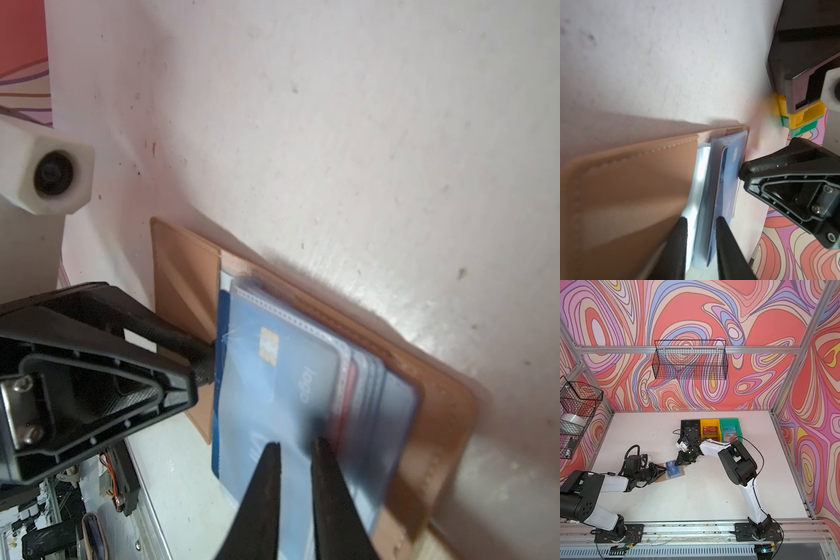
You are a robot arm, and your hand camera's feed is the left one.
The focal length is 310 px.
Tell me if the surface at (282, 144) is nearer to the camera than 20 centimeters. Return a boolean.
true

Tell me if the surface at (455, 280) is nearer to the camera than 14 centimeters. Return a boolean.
true

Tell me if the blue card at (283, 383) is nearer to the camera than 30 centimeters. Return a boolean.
true

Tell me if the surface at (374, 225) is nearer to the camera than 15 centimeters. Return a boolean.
true

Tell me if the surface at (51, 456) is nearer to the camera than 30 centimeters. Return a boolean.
true

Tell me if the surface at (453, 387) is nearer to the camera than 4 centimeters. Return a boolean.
false

